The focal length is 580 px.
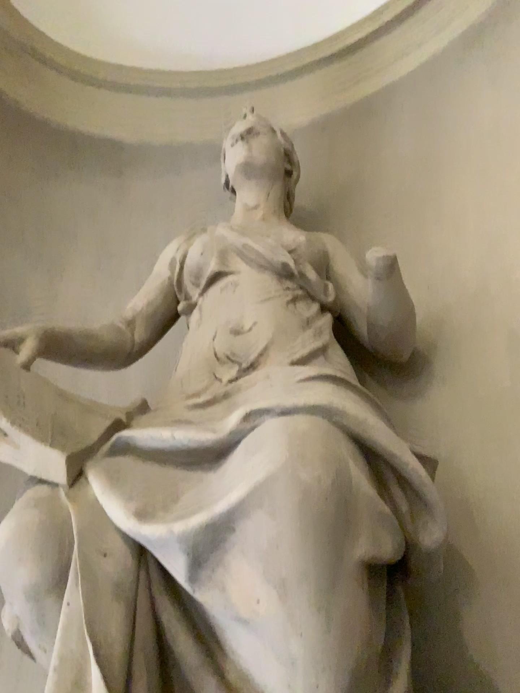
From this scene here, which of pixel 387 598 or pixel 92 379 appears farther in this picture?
pixel 92 379

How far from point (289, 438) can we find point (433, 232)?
1842 millimetres

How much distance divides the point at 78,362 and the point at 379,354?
119 cm

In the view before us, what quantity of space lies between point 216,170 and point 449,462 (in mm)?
2349

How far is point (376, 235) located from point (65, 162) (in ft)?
6.22

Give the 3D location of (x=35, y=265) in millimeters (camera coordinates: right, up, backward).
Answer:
(-1188, 418, -3049)

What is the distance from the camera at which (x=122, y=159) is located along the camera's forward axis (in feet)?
11.8

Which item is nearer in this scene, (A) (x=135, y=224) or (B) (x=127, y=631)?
(B) (x=127, y=631)

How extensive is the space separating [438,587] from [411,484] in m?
0.94

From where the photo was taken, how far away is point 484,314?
7.76ft

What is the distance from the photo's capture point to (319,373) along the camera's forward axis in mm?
1598

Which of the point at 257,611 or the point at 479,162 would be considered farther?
the point at 479,162

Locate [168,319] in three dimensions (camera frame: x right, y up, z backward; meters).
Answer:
(-0.39, 0.11, -2.43)

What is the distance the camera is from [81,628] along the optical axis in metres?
1.16

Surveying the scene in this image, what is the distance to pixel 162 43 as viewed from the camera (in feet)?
13.4

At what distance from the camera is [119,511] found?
47.1 inches

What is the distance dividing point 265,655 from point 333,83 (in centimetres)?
335

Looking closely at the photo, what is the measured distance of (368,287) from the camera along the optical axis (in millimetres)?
2104

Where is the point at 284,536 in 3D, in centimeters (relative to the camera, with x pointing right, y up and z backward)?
(4, -35, -106)

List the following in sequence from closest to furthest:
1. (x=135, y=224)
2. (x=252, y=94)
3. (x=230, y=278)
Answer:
(x=230, y=278) → (x=135, y=224) → (x=252, y=94)

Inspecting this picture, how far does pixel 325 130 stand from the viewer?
346 cm

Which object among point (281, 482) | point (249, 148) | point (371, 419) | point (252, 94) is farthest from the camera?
point (252, 94)

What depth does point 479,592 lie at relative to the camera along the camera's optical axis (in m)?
1.96
